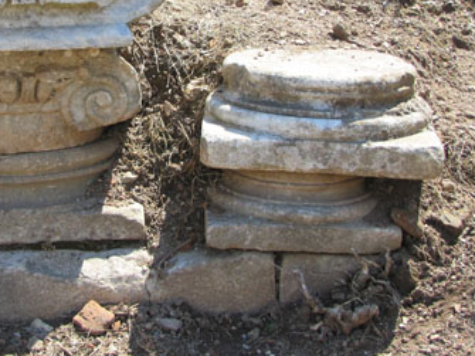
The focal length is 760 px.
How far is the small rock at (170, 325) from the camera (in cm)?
322.3
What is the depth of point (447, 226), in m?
3.34
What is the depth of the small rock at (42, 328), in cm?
325.2
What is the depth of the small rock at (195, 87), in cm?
366.6
